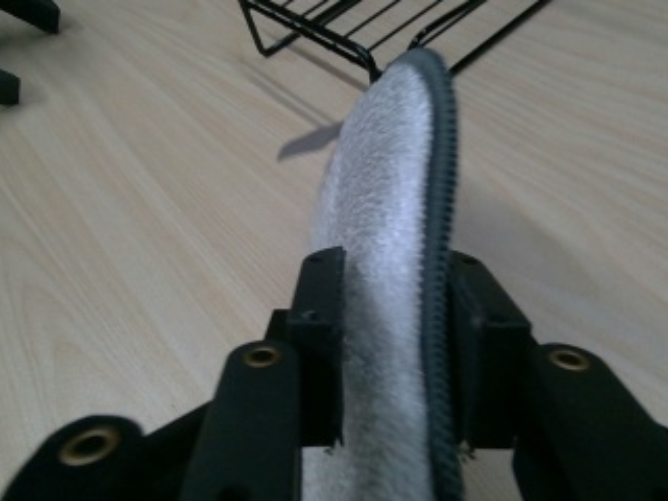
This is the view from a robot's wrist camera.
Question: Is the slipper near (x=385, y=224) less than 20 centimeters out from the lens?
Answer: Yep

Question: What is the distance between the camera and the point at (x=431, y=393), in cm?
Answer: The point at (x=431, y=393) sits about 7.7 centimeters away.

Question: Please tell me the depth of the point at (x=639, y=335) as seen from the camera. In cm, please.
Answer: I'd say 15.8 centimeters.

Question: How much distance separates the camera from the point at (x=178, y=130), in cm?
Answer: 26.4 centimeters or so.

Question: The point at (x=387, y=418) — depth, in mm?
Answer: Around 79 millimeters.

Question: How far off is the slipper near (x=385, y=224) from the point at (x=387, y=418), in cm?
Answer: Estimated: 3.8 centimeters.

